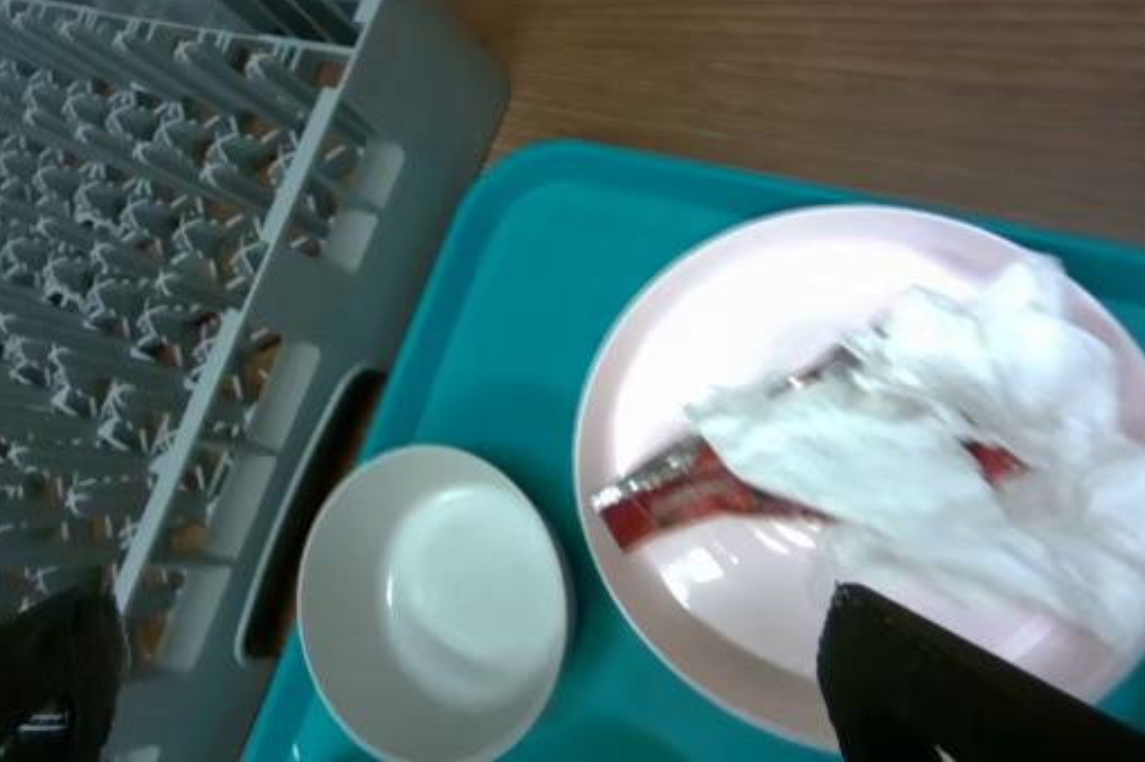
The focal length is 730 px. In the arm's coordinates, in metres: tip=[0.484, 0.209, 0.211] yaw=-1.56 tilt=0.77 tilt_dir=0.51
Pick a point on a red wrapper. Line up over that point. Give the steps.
Red wrapper: at (682, 493)
Where the gripper would land: (699, 559)
Gap right in the picture ≈ 0.000 m
Gap up in the picture ≈ 0.023 m
Picture right, in the arm's axes = (cos(yaw), sin(yaw)) = (cos(-1.56), sin(-1.56)) = (0.011, -1.000)
Picture up, in the arm's axes = (-sin(yaw), cos(yaw)) = (1.000, 0.011)
Move = gap right × picture right + gap up × picture up = 0.000 × (0.011, -1.000) + 0.023 × (1.000, 0.011) = (0.023, 0.000) m
Target = tip + move = (0.484, 0.209) + (0.023, 0.000) = (0.507, 0.209) m
Length of the move = √(0.023² + 0.000²) = 0.023 m
Already lined up (within 0.02 m)? 0.023 ≥ 0.02, so no
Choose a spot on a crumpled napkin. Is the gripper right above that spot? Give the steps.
Crumpled napkin: at (981, 439)
Where the gripper would land: (699, 559)
Gap right in the picture ≈ 0.092 m
Gap up in the picture ≈ 0.039 m
Picture right, in the arm's axes = (cos(yaw), sin(yaw)) = (cos(-1.56), sin(-1.56)) = (0.011, -1.000)
Picture up, in the arm's axes = (-sin(yaw), cos(yaw)) = (1.000, 0.011)
Move = gap right × picture right + gap up × picture up = 0.092 × (0.011, -1.000) + 0.039 × (1.000, 0.011) = (0.040, -0.092) m
Target = tip + move = (0.484, 0.209) + (0.040, -0.092) = (0.524, 0.117) m
Length of the move = √(0.040² + (-0.092)²) = 0.100 m
Lined up (within 0.02 m)? 0.100 ≥ 0.02, so no
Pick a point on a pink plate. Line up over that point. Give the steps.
Pink plate: at (700, 358)
Where the gripper would land: (699, 559)
Gap right in the picture ≈ 0.006 m
Gap up in the picture ≈ 0.078 m
Picture right, in the arm's axes = (cos(yaw), sin(yaw)) = (cos(-1.56), sin(-1.56)) = (0.011, -1.000)
Picture up, in the arm's axes = (-sin(yaw), cos(yaw)) = (1.000, 0.011)
Move = gap right × picture right + gap up × picture up = 0.006 × (0.011, -1.000) + 0.078 × (1.000, 0.011) = (0.078, -0.005) m
Target = tip + move = (0.484, 0.209) + (0.078, -0.005) = (0.562, 0.204) m
Length of the move = √(0.078² + (-0.005)²) = 0.078 m
Already lined up (within 0.02 m)? 0.078 ≥ 0.02, so no
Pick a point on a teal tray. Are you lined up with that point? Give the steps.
Teal tray: at (509, 246)
Where the gripper would land: (699, 559)
Gap right in the picture ≈ -0.079 m
Gap up in the picture ≈ 0.142 m
Picture right, in the arm's axes = (cos(yaw), sin(yaw)) = (cos(-1.56), sin(-1.56)) = (0.011, -1.000)
Picture up, in the arm's axes = (-sin(yaw), cos(yaw)) = (1.000, 0.011)
Move = gap right × picture right + gap up × picture up = -0.079 × (0.011, -1.000) + 0.142 × (1.000, 0.011) = (0.141, 0.081) m
Target = tip + move = (0.484, 0.209) + (0.141, 0.081) = (0.625, 0.290) m
Length of the move = √(0.141² + 0.081²) = 0.163 m
Lined up (within 0.02 m)? 0.163 ≥ 0.02, so no
